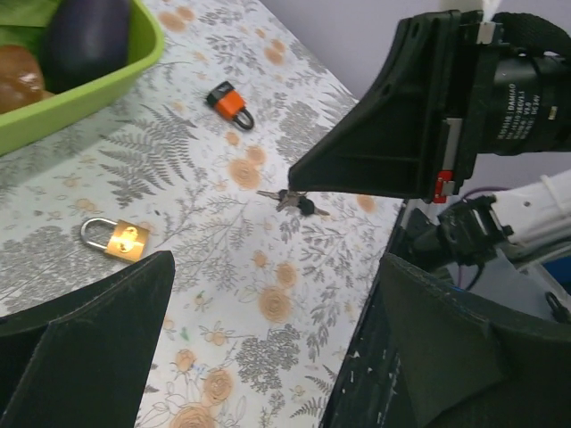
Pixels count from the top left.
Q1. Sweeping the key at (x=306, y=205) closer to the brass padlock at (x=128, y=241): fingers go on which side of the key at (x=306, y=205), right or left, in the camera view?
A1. Right

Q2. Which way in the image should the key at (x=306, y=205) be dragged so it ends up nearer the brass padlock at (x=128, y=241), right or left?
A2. Left

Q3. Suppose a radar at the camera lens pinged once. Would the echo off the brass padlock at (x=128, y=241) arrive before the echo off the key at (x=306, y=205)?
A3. Yes

